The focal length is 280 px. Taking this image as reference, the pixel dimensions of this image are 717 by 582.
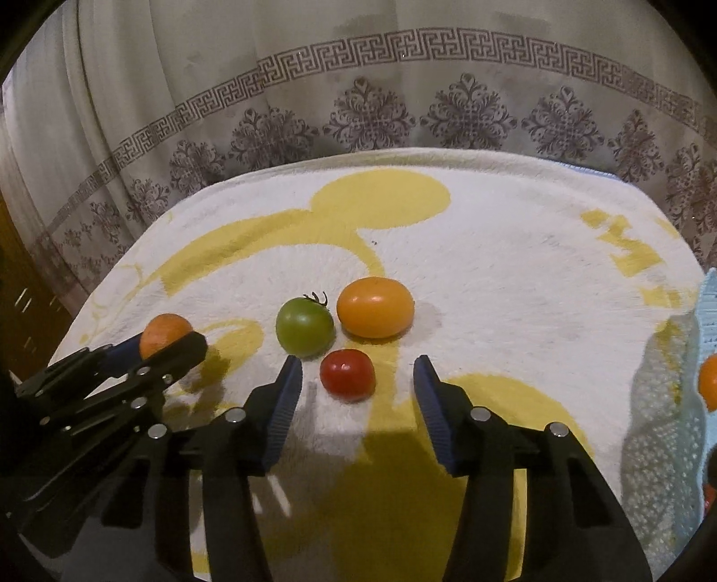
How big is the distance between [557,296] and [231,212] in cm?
34.5

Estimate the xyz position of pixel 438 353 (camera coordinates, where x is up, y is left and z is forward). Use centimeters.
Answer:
(-3.4, -4.6, 14.7)

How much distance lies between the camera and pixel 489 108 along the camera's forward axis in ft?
0.96

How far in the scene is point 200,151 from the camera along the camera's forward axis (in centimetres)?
43.0

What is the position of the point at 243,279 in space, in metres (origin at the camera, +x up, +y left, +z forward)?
(0.012, 0.097, 0.225)

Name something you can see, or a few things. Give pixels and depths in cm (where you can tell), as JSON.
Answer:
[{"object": "green tomato", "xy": [304, 326], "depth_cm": 15.0}, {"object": "orange-yellow tomato", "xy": [375, 307], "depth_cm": 14.7}, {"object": "red tomato", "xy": [347, 374], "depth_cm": 12.6}, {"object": "pale blue basket", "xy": [710, 308]}]

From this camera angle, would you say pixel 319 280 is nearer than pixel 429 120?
Yes

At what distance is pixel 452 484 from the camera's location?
0.322 ft

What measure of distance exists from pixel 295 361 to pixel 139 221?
59.8cm

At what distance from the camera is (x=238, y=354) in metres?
0.17

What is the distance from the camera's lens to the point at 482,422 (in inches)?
2.85

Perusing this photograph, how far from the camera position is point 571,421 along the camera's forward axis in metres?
0.10

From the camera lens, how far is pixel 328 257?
21.8 centimetres

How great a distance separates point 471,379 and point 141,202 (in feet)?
1.97

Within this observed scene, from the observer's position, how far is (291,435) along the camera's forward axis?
5.17 inches

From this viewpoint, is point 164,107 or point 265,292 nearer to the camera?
point 265,292

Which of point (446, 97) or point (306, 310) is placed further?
point (446, 97)

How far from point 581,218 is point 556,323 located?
0.406 feet
